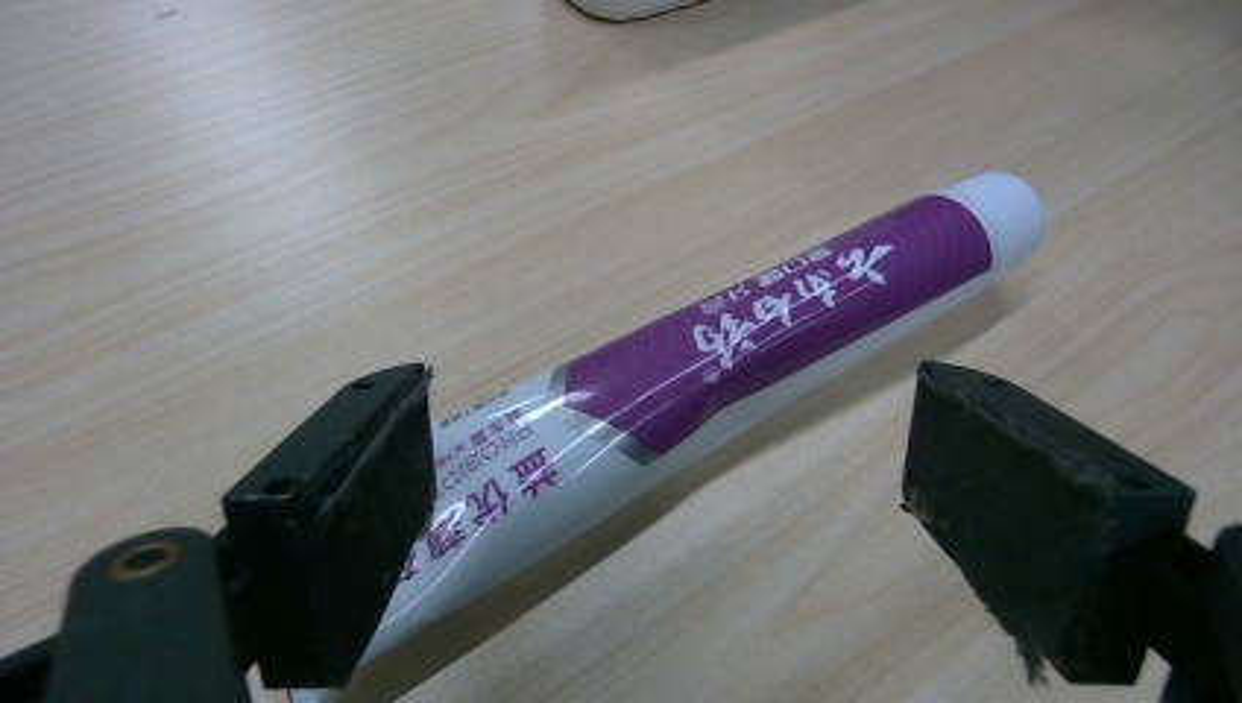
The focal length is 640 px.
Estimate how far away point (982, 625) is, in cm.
12.6
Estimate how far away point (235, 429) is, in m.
0.147
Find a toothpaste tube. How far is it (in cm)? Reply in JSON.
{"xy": [563, 446], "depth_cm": 12.5}
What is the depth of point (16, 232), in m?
0.182
